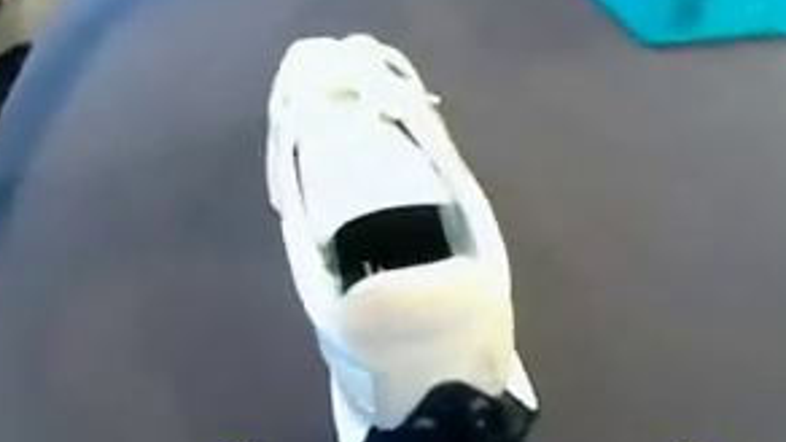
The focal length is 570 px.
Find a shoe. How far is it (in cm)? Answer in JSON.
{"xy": [394, 243], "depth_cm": 23.2}
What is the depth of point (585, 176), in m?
0.368
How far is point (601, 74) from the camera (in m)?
0.442
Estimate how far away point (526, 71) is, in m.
0.442
